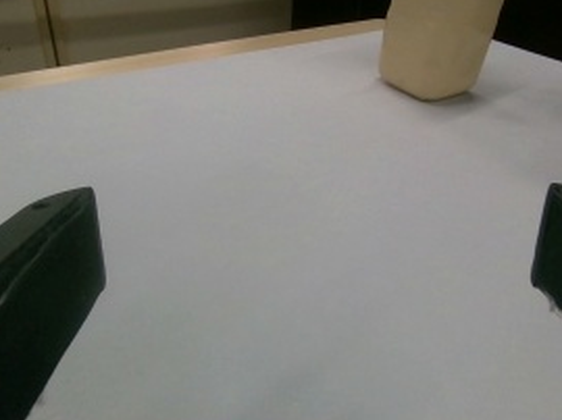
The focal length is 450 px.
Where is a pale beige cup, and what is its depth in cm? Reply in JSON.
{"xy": [446, 5], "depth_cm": 38.7}
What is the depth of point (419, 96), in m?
0.439
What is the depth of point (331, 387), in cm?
18.7
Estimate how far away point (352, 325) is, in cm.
21.4
